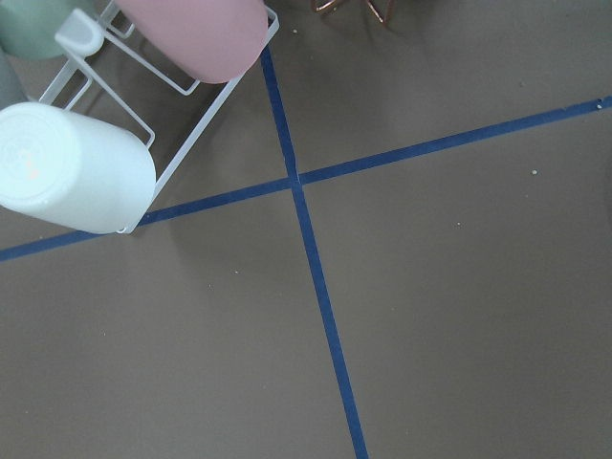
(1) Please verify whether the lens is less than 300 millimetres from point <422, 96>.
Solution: nope
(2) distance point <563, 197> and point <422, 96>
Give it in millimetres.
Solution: approx. 146 millimetres
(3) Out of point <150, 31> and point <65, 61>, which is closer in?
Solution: point <150, 31>
